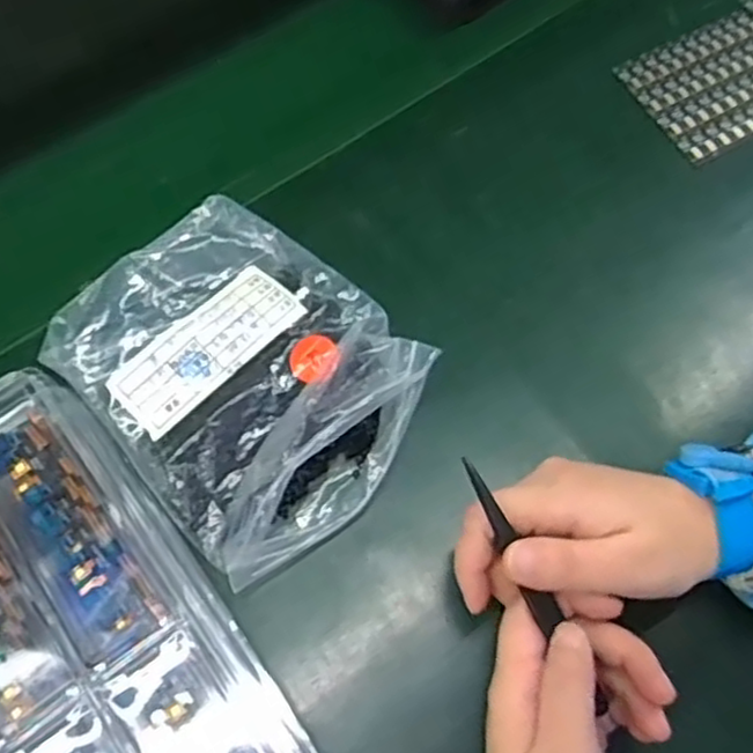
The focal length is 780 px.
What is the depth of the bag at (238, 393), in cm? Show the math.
Opposite edges: (137, 249), (359, 514)
True size: about 16.7 cm
Apparent size = sqrt((359 - 137)^2 + (514 - 249)^2) = 346 px
Depth = focal length * true size / apparent size = 780 * 16.7 / 346 = 37.6 cm
